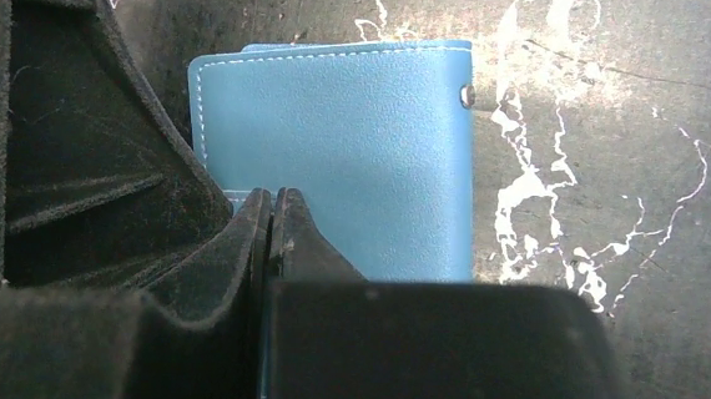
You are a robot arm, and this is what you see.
lateral offset of the blue cover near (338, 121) from the gripper fingers? Tell me briefly.
Around 19 millimetres to the right.
I want to know how far the blue cover is from the camera. Answer in a sentence.
It's 153 millimetres away.
